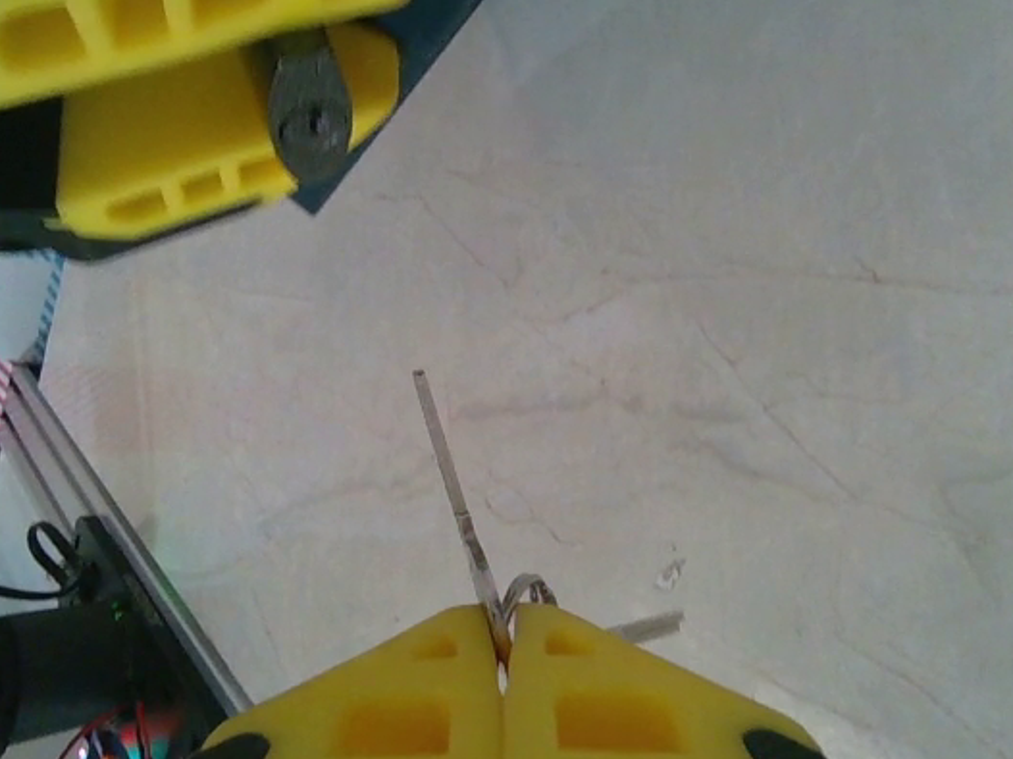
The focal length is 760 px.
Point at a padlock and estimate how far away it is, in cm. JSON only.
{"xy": [311, 103], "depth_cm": 11.4}
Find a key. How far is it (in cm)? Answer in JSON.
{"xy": [455, 480], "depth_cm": 25.4}
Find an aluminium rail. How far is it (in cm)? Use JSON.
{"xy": [104, 507], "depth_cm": 46.9}
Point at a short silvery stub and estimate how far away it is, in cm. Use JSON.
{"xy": [646, 628], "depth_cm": 20.8}
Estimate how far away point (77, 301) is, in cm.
52.7
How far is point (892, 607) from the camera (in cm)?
16.7
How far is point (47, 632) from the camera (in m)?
0.373
